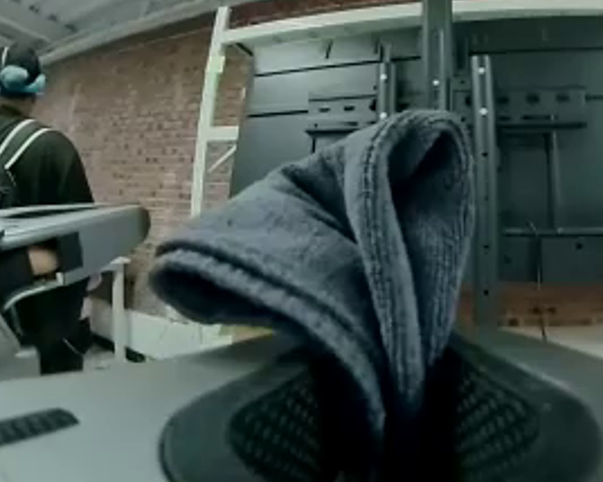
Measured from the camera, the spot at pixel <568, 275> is 0.587 meters away.
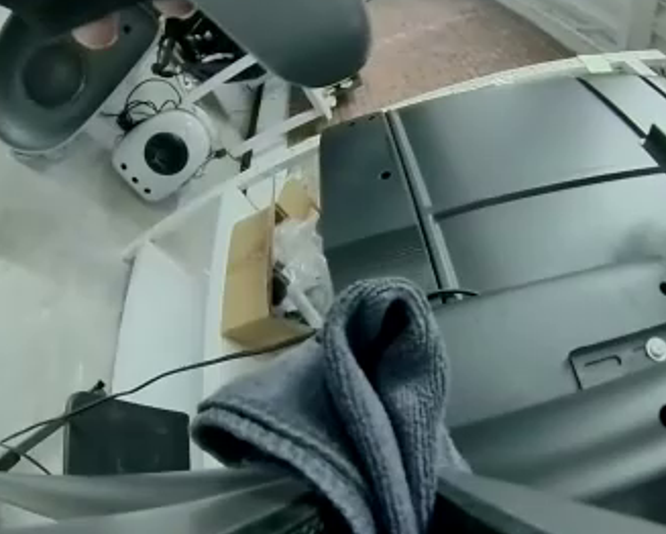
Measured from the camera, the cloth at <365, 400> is 0.080 meters away.
